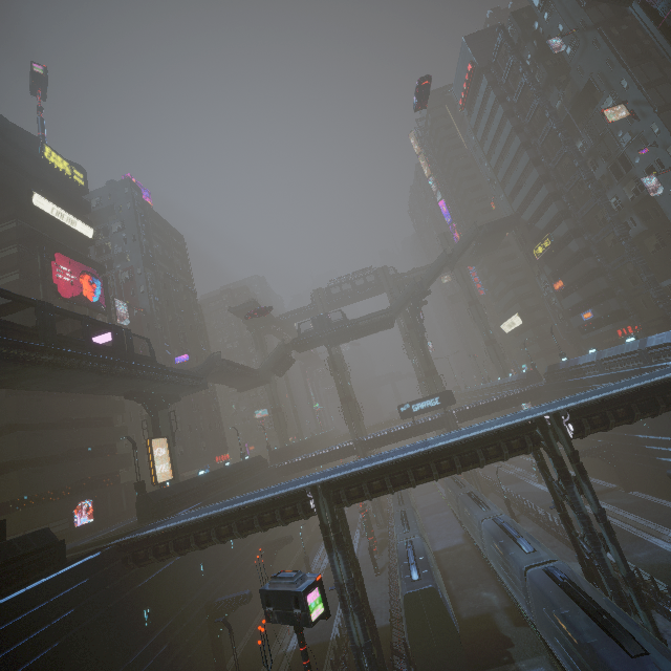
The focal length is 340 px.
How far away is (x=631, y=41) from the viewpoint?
114ft

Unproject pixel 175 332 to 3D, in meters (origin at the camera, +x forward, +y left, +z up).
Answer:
(54.06, 25.76, 0.42)

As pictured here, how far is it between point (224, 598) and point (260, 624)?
803 centimetres

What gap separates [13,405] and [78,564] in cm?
1751

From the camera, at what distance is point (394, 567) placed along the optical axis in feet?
106

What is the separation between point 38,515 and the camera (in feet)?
86.9

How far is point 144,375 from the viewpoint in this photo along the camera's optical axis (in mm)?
28984

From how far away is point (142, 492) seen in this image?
26.9 m

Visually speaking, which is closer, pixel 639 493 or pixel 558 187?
pixel 639 493

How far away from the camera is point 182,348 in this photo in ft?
179

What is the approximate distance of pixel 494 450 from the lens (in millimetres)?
18547

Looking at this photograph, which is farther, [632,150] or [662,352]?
[632,150]

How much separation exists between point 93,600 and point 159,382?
16824 millimetres

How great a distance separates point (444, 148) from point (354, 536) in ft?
272

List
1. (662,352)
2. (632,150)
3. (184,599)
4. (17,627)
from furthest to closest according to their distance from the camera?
(632,150) → (662,352) → (184,599) → (17,627)

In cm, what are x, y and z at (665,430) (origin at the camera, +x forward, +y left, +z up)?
(2795, -2747, -791)

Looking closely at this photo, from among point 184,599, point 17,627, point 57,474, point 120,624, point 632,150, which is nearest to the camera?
point 17,627

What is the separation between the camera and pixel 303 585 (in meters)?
13.0

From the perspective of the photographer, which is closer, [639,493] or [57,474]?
[57,474]

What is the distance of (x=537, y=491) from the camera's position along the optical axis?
4209cm

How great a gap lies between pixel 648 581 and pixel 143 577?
31894mm

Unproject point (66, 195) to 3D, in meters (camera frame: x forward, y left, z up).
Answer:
(40.94, 32.81, 17.08)

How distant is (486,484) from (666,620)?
32.0m
